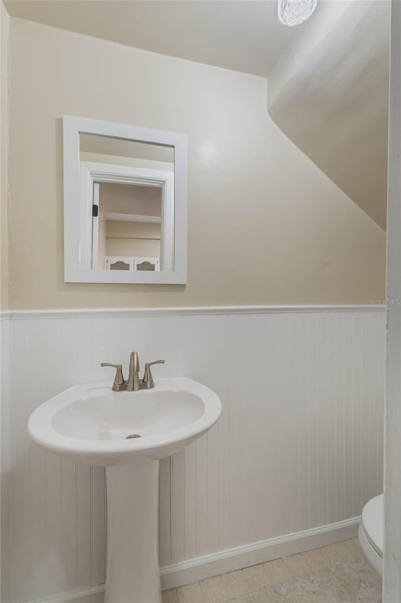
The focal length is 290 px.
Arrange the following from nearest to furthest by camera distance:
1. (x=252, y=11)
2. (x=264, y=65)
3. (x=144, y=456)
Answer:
(x=144, y=456), (x=252, y=11), (x=264, y=65)

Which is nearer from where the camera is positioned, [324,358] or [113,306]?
[113,306]

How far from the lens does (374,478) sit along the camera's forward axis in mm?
1597

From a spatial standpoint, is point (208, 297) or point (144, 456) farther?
point (208, 297)

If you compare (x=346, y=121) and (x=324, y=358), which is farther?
(x=324, y=358)

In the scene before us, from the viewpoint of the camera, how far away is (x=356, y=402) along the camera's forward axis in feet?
5.16

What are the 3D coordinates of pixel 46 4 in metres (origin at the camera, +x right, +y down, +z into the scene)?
(-0.56, -1.07, 1.06)

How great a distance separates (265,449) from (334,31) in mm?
1701

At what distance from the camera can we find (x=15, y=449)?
111 cm

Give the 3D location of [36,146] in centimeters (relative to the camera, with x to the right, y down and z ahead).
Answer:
(-63, -59, 113)

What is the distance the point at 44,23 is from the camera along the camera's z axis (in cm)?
112

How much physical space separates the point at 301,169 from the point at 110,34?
990 millimetres

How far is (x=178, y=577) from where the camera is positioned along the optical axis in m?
1.24

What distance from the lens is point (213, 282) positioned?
1342 mm

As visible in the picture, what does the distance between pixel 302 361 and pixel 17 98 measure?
1641 mm

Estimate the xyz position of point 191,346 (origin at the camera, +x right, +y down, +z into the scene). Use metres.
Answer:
(-0.04, 0.20, 1.31)

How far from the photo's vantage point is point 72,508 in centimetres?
115

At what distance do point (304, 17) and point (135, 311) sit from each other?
124 centimetres

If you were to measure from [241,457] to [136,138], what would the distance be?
58.3 inches

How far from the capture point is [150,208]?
49.8 inches

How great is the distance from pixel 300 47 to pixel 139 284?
1152mm

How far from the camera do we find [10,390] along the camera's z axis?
111cm

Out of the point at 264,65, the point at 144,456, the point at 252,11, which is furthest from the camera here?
the point at 264,65
